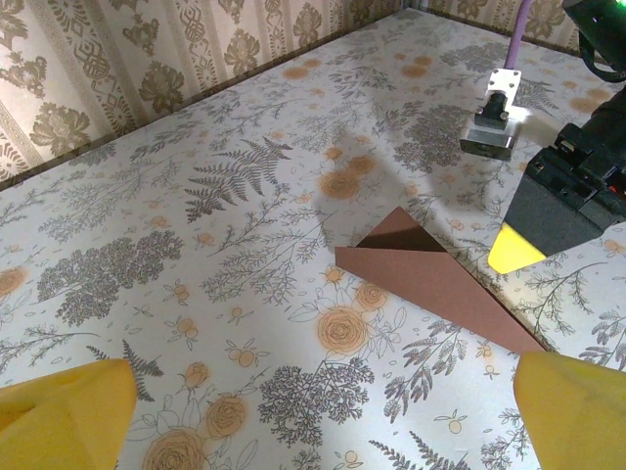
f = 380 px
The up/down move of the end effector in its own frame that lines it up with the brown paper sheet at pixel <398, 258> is 0.077 m down.
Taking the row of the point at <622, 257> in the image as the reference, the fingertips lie below it.
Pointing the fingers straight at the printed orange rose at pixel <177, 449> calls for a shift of 0.095 m to the left and 0.168 m down.
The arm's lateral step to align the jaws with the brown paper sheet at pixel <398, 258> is 0.063 m to the right.
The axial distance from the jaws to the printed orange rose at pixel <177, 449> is 0.095 m.
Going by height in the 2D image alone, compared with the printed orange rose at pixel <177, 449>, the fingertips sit higher.
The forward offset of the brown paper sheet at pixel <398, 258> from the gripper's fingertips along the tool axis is 0.195 m.
